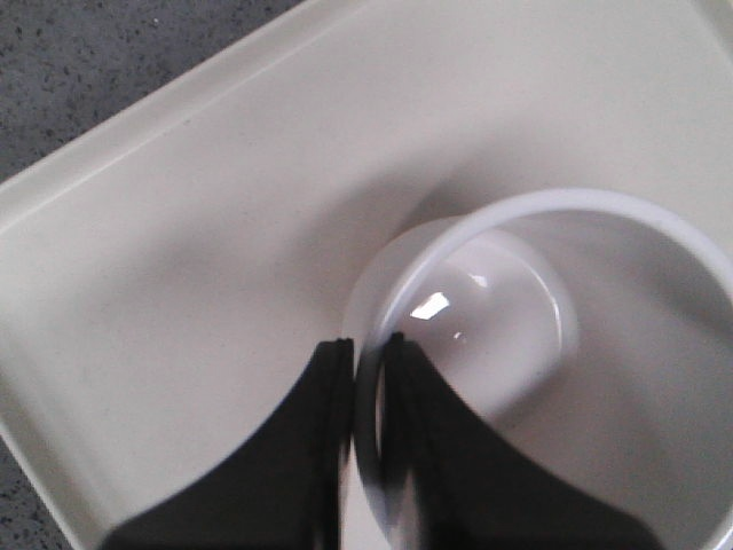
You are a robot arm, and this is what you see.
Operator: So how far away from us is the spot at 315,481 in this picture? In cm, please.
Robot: around 6.9 cm
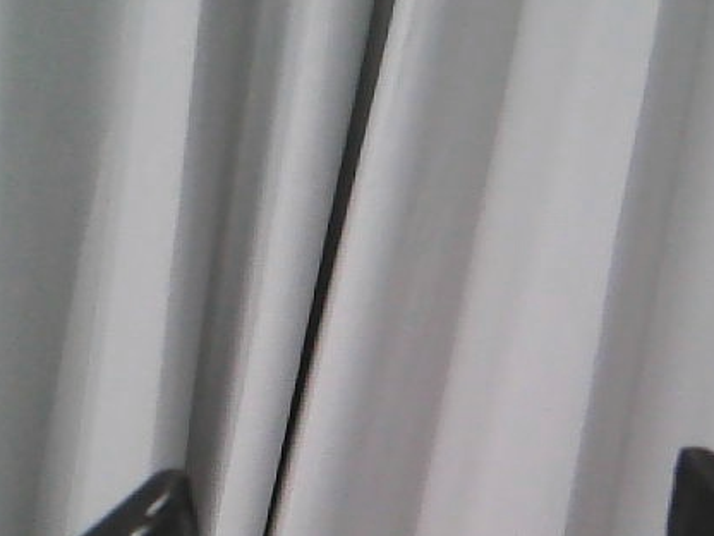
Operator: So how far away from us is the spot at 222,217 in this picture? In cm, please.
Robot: around 64.4 cm
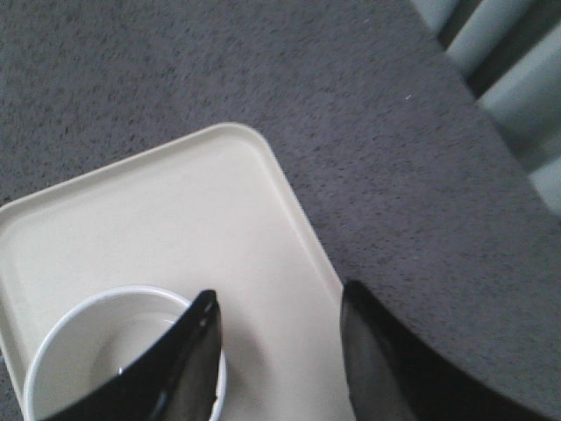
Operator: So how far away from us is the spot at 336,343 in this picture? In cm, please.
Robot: around 31.5 cm
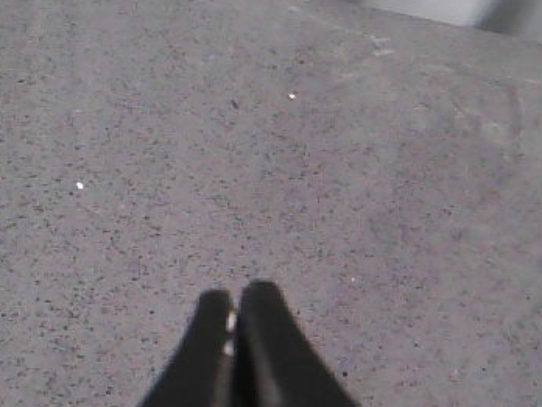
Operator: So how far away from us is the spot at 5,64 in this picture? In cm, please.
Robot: around 55.3 cm
